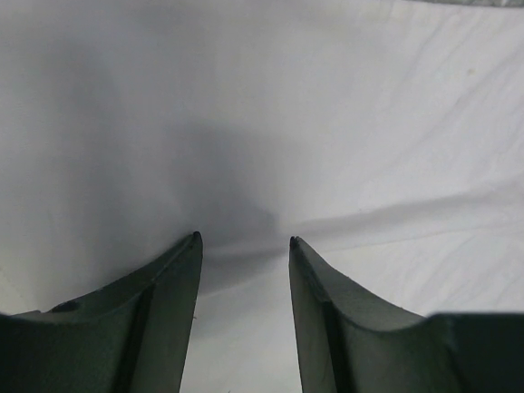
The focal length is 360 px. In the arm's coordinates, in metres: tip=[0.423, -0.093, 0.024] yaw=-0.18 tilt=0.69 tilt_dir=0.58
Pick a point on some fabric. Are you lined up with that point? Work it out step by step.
Fabric: pixel (144, 112)
Spot straight below the gripper: (229, 230)
Offset right in the picture ~ -0.031 m
Offset up in the picture ~ 0.055 m
Picture right, in the arm's axes = (cos(yaw), sin(yaw)) = (cos(-0.18), sin(-0.18)) = (0.984, -0.179)
Picture up, in the arm's axes = (-sin(yaw), cos(yaw)) = (0.179, 0.984)
Move = offset right * picture right + offset up * picture up = -0.031 * (0.984, -0.179) + 0.055 * (0.179, 0.984) = (-0.021, 0.060) m
Goal = tip + move = (0.423, -0.093) + (-0.021, 0.060) = (0.402, -0.033) m
Distance to move = sqrt((-0.021)**2 + 0.060**2) = 0.064 m
Lined up (within 0.02 m)? 0.064 >= 0.02, so no
